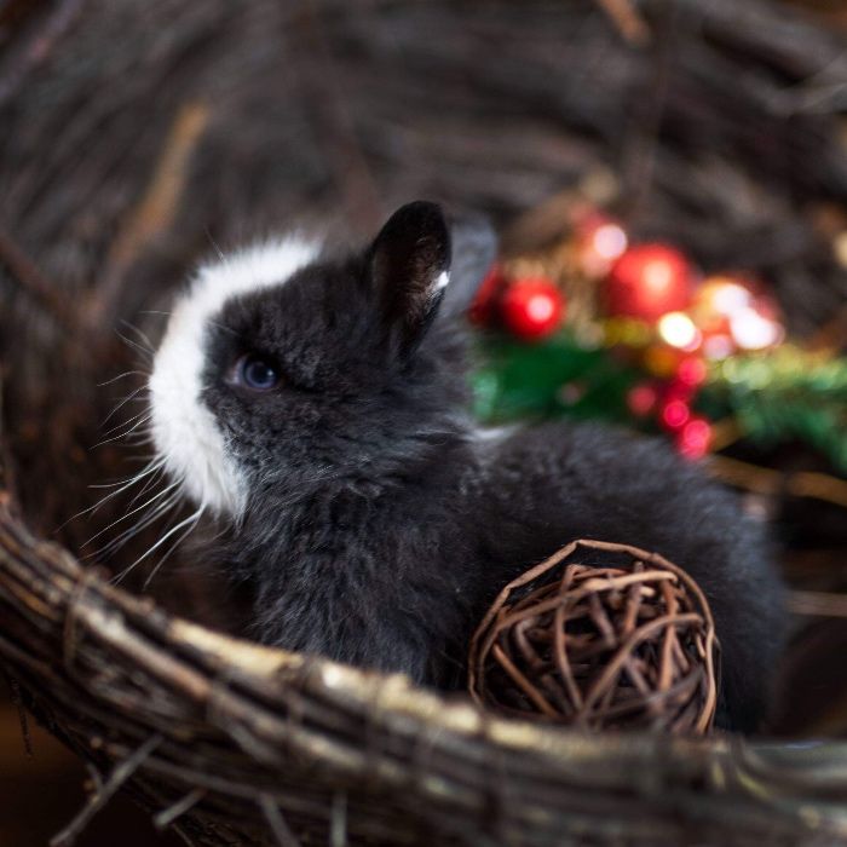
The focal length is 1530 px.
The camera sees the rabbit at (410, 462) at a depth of 34 centimetres.
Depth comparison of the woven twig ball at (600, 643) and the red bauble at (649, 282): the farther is the red bauble.
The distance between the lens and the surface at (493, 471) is 35 centimetres.
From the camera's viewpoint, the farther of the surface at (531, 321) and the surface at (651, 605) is the surface at (531, 321).
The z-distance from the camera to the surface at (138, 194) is 50 centimetres.
